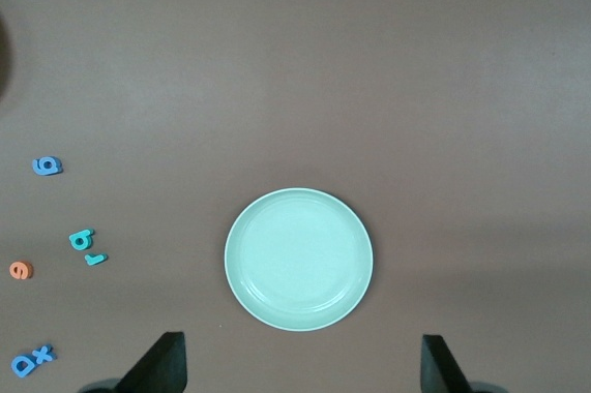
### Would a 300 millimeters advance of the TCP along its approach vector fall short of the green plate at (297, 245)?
Yes

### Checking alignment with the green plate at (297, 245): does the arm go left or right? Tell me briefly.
Left!

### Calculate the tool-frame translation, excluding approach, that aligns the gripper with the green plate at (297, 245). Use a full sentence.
It's 35 millimeters left and 50 millimeters down in the gripper's frame.

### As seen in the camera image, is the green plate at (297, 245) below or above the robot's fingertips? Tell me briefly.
In the camera image, the green plate at (297, 245) is above the robot's fingertips.

